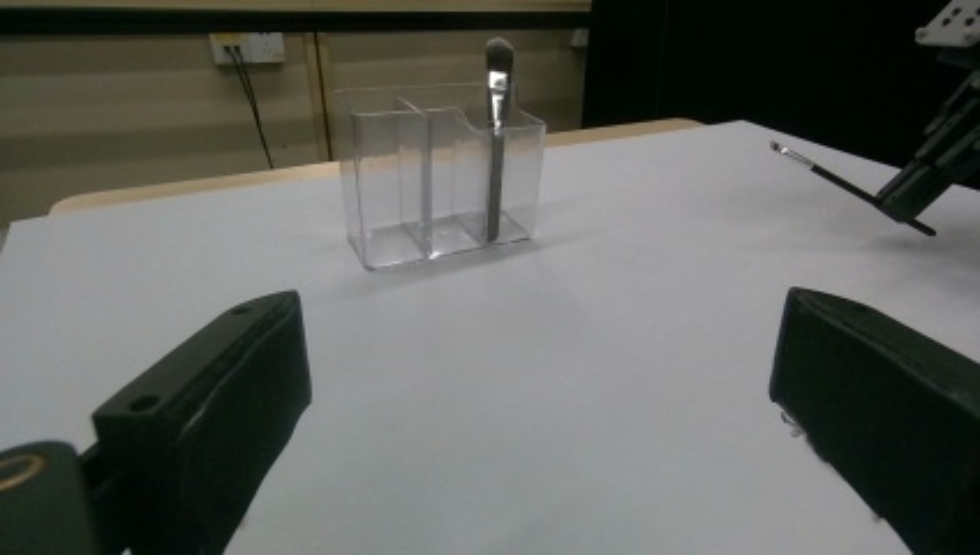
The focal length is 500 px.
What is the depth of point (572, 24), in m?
1.335
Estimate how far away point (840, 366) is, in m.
0.076
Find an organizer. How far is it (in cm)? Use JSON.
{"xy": [410, 142], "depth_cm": 29.0}
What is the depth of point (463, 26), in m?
1.171
